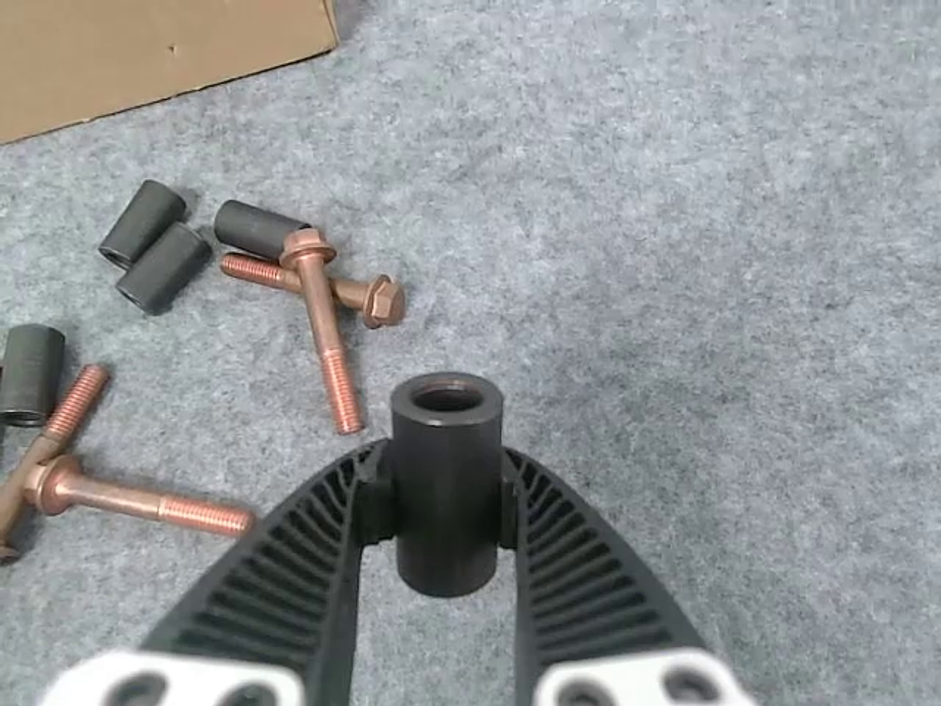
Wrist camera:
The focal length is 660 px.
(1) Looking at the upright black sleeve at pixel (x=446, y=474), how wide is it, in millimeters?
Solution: approximately 20 millimeters
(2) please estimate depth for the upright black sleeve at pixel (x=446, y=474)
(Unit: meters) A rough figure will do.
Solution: approximately 0.12 meters
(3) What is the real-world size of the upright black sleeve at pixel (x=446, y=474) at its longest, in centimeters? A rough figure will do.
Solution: approximately 4 centimeters
